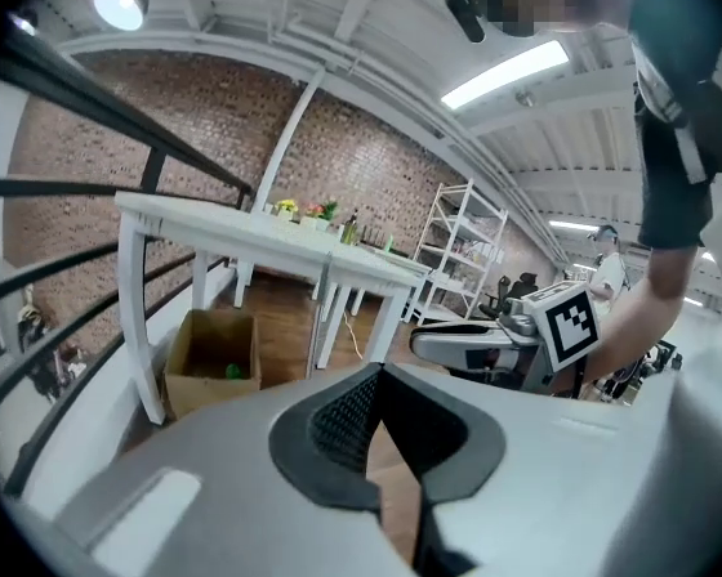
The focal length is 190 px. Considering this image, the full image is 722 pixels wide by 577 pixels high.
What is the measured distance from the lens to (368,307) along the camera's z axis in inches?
86.88

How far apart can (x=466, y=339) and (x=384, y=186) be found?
89.85 inches

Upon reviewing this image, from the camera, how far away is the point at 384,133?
1.863 m

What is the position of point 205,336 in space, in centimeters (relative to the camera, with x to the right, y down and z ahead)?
(-70.5, 22.8, 76.1)

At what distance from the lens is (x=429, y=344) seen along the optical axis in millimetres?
191

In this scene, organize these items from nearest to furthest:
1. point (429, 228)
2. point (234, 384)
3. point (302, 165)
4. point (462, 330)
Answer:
point (462, 330) < point (234, 384) < point (302, 165) < point (429, 228)

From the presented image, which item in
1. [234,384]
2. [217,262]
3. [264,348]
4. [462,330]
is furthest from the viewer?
[217,262]

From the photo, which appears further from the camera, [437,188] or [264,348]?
[437,188]

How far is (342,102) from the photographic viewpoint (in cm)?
166.0

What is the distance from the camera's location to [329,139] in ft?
5.901

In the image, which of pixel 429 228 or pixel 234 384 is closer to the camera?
pixel 234 384

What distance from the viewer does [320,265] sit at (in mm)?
401

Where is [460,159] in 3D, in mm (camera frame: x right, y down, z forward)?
(1308, -1711, 2062)

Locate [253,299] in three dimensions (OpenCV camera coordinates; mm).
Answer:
(-901, 100, 1540)

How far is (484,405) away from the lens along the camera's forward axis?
0.061 m

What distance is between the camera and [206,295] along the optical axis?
1175mm

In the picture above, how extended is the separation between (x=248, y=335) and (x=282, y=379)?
27.3 centimetres

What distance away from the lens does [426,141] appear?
1.914m

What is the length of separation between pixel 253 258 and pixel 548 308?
17.98 inches

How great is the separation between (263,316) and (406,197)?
1991mm

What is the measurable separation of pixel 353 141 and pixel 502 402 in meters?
2.469

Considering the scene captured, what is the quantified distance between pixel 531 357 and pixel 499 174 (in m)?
2.984

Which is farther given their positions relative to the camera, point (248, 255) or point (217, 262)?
point (217, 262)
